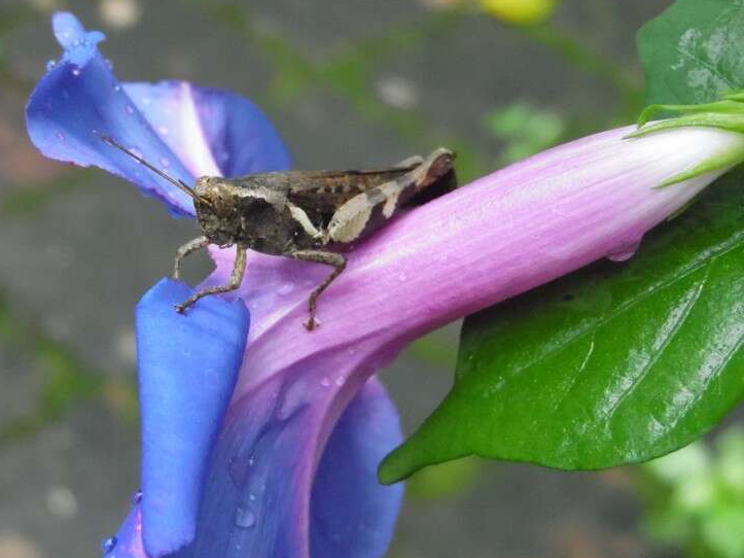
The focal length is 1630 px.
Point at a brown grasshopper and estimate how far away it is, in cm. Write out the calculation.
Pixel: (302, 213)
Opposite edges: (178, 250), (453, 185)
Apparent span = √((453 − 178)² + (250 − 185)²) = 283 px
True span ≈ 2.4 cm
Distance from the camera = focal length × true span / apparent span = 1630 × 2.4 / 283 = 13.8 cm
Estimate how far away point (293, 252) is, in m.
0.14
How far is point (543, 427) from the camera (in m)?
0.13
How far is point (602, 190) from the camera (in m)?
0.13
